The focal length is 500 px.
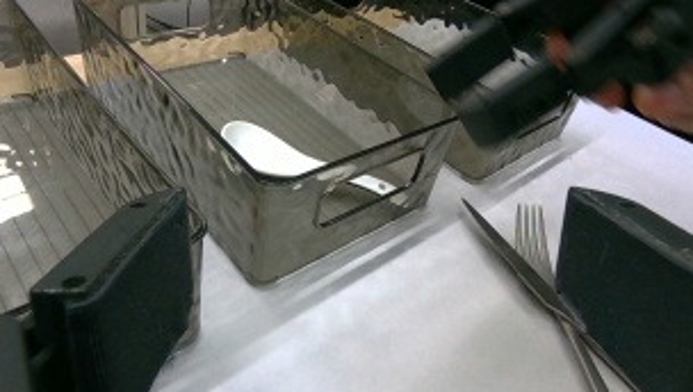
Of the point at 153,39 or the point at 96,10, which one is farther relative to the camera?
the point at 153,39

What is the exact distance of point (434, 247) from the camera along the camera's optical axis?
327 millimetres

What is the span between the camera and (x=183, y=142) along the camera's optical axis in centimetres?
28.0

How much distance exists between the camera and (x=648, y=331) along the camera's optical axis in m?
0.080

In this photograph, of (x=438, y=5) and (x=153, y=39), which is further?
(x=438, y=5)

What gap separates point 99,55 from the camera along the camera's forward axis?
34.5 centimetres

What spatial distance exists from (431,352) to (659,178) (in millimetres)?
315

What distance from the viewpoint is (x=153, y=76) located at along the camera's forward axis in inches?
11.13

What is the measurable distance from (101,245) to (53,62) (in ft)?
0.880

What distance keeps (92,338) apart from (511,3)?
22.9 centimetres

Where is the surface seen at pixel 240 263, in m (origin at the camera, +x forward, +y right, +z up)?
(0.275, -0.059, -0.037)

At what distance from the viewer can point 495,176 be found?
15.88 inches

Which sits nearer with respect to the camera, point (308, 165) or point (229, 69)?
point (308, 165)

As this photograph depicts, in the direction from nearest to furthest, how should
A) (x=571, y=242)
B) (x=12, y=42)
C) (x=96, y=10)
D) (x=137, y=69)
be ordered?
(x=571, y=242) → (x=137, y=69) → (x=12, y=42) → (x=96, y=10)

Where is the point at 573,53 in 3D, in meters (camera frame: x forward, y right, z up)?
(0.179, 0.082, 0.052)

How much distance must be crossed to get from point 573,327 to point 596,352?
1.7 centimetres

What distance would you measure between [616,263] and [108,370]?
0.081 metres

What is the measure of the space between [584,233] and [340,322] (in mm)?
193

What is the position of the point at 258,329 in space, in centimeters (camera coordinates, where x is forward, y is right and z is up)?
(25.6, -4.5, -6.9)

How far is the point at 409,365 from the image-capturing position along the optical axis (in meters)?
0.256

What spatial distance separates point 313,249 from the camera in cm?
28.5

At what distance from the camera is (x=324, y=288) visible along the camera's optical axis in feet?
0.931

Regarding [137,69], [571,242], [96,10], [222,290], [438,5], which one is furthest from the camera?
[438,5]
